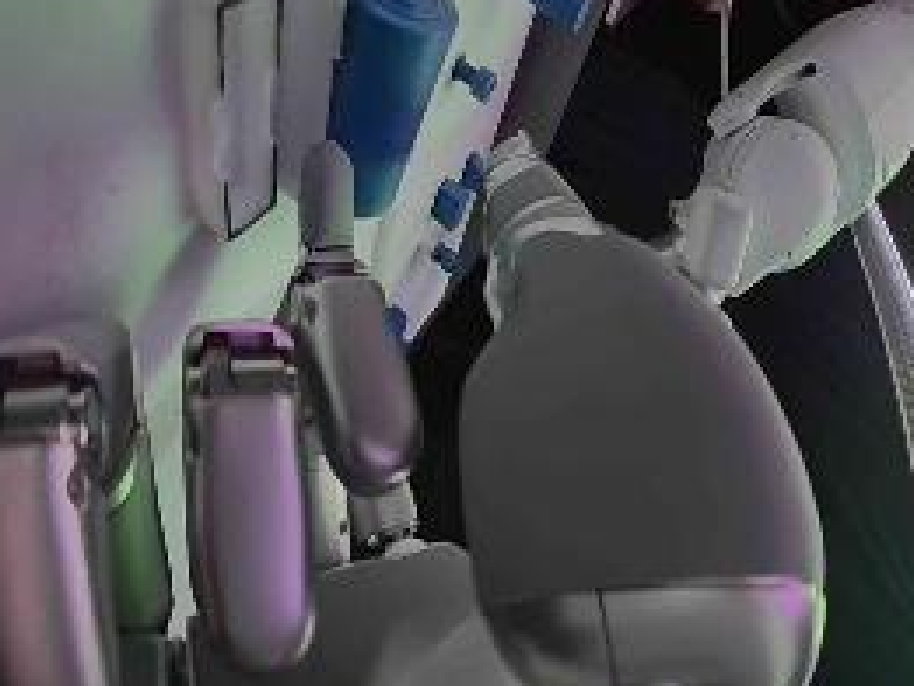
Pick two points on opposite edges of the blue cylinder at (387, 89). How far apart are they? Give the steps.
Actual size ≈ 2.5 cm
Edge pixels: (334, 79), (427, 97)
Size in the image = √((427 − 334)² + (97 − 79)²) = 95 px
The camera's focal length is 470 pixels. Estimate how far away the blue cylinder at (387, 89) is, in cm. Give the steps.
Depth = focal length × actual size ÷ size in the image = 470 × 2.5 ÷ 95 = 12.4 cm
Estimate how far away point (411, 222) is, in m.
0.272
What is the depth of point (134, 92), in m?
0.086
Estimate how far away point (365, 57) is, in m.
0.113
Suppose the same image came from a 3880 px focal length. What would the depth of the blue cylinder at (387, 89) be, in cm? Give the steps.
Depth = focal length × actual size ÷ size in the image = 3880 × 2.5 ÷ 95 = 102.1 cm
